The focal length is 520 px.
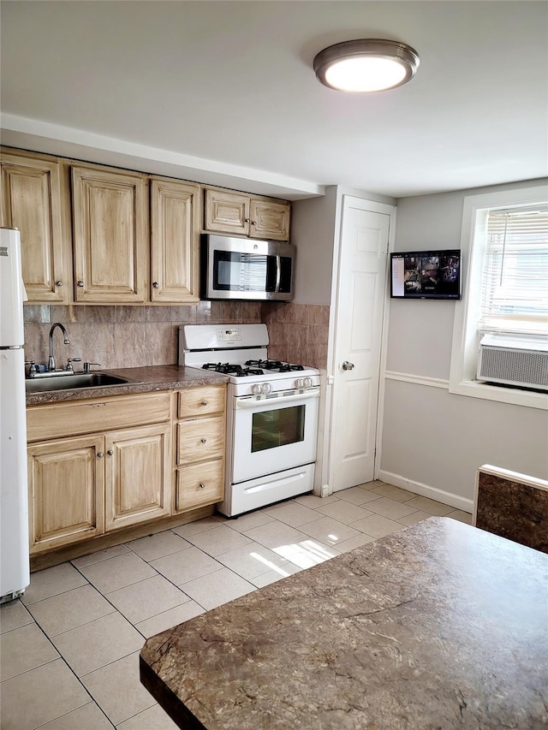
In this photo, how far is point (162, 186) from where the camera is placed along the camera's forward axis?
10.7 feet

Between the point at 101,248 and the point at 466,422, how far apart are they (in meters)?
2.71

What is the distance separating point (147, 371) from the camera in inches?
136

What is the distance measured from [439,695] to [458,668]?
0.28 feet

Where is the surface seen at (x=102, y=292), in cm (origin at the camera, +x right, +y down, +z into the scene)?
(-101, -43, 309)

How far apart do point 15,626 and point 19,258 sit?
1636 millimetres

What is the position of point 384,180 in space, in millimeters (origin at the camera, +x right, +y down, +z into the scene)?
(733, -1223, 3467)

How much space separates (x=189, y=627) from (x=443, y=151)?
2.59 m

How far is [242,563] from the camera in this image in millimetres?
2938

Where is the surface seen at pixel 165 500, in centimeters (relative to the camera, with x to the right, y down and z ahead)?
(-66, 83, 320)

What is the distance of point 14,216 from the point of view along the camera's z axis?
2688mm

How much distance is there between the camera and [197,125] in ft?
8.07

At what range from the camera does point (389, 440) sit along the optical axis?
4277 millimetres

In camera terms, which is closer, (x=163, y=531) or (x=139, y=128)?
(x=139, y=128)

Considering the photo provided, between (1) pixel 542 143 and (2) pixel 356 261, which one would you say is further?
(2) pixel 356 261

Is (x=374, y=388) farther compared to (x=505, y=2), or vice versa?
(x=374, y=388)

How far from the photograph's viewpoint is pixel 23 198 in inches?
107

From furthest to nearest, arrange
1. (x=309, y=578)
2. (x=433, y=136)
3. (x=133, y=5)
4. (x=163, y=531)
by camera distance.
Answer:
(x=163, y=531) > (x=433, y=136) > (x=133, y=5) > (x=309, y=578)

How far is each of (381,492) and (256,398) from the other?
54.9 inches

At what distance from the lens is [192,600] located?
2.57m

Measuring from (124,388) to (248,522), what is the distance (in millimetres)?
1276

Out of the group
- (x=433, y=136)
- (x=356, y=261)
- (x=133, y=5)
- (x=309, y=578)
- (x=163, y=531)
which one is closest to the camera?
(x=309, y=578)

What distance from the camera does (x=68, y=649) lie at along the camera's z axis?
2.19 metres
